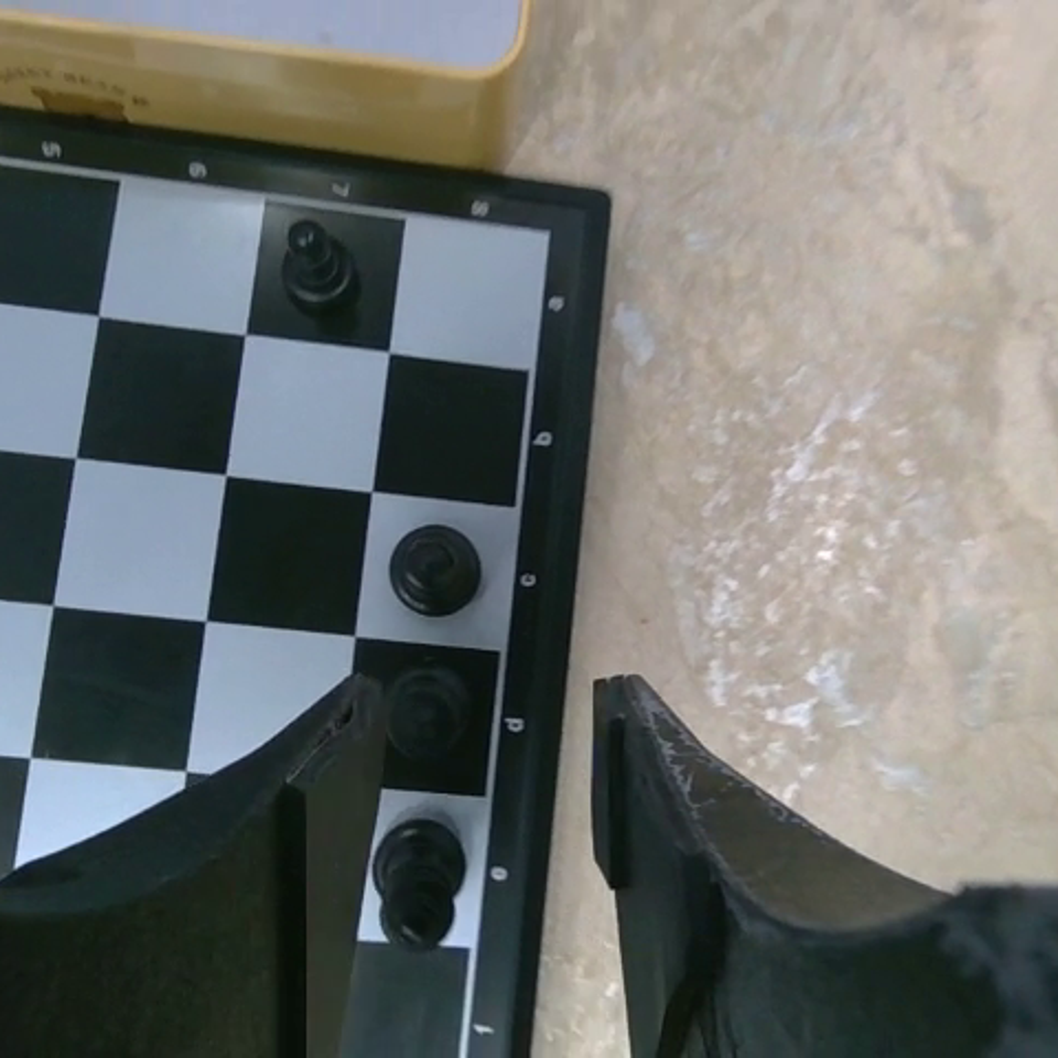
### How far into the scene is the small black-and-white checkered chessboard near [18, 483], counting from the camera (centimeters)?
Approximately 19.9 cm.

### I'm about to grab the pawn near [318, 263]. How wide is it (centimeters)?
My estimate is 1.5 cm.

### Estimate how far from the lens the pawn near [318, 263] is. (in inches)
Depth: 7.7 in.

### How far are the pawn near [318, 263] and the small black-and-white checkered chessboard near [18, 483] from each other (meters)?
About 0.079 m apart.

